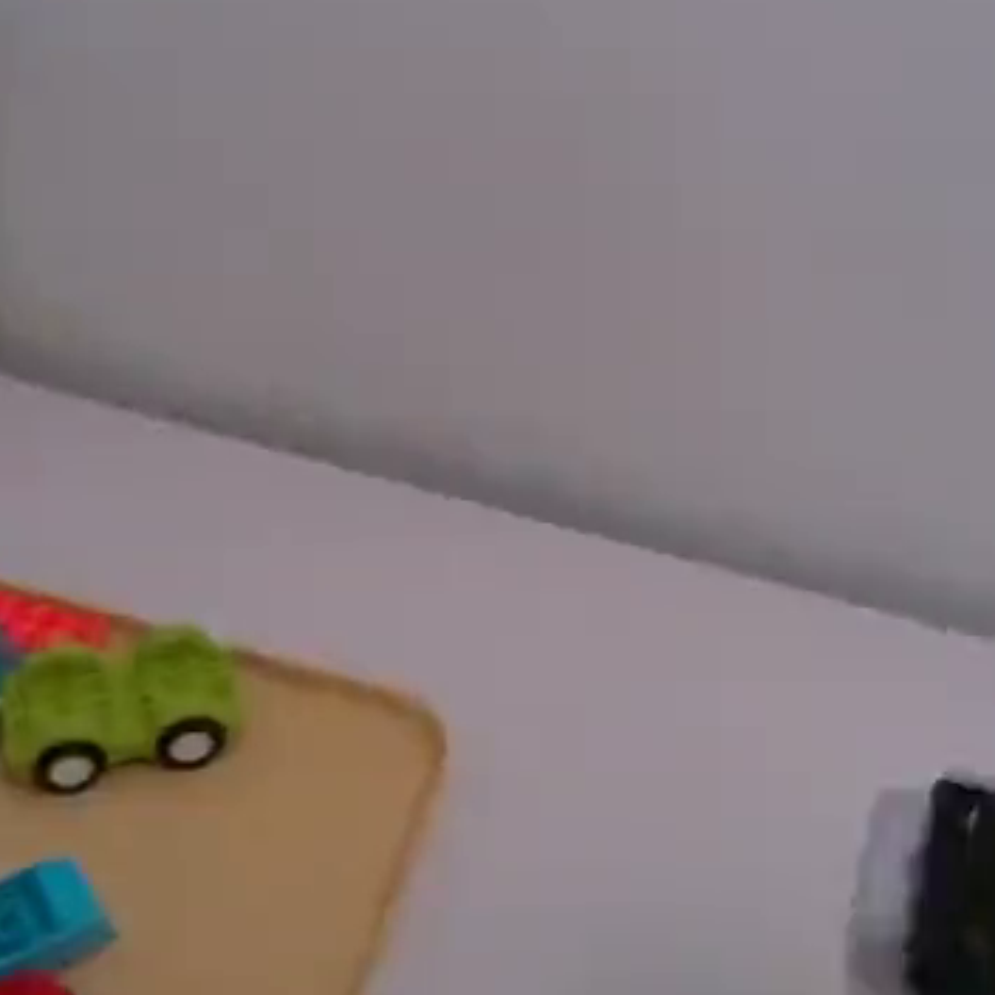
To aim the arm at the blue block at pixel (38, 920), jog it 0.137 metres to the left and 0.239 metres down.
Looking through the camera, the blue block at pixel (38, 920) is about 0.384 metres away.
